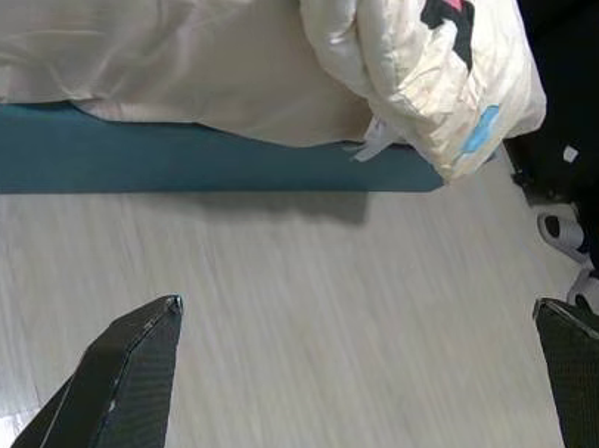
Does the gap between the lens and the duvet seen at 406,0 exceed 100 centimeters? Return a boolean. false
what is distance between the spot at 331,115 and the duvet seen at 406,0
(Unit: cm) The distance is about 22.7 centimeters.
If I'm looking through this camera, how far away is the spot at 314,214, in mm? Estimated at 1218 millimeters.
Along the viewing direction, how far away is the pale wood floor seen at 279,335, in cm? Depth: 104.0 centimeters.
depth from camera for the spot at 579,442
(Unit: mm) 96 millimeters from the camera.
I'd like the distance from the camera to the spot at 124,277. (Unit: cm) It's roughly 87.3 centimeters from the lens.
